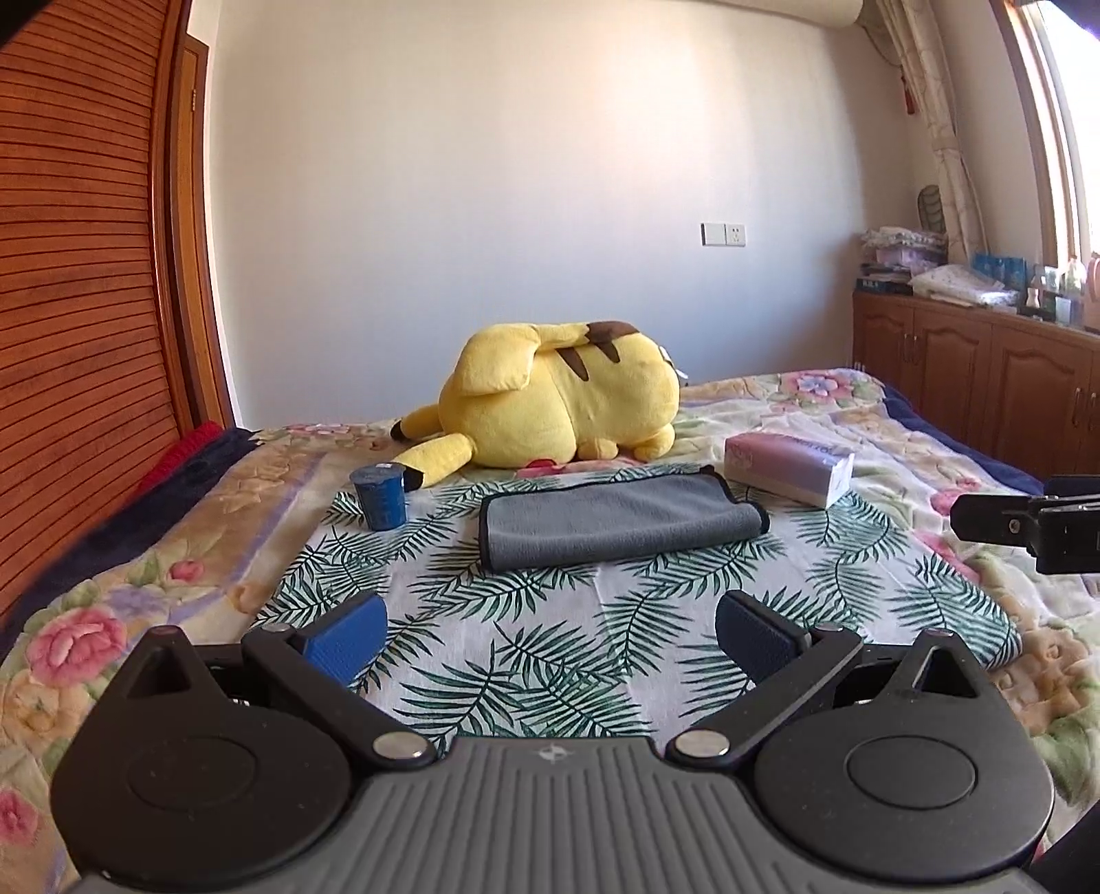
length the blue cup at (379, 485) please
Report lengths in cm. 7.6
How far is the pink tissue pack at (799, 470) from the yellow plush toy at (524, 395) in cm? 39.0
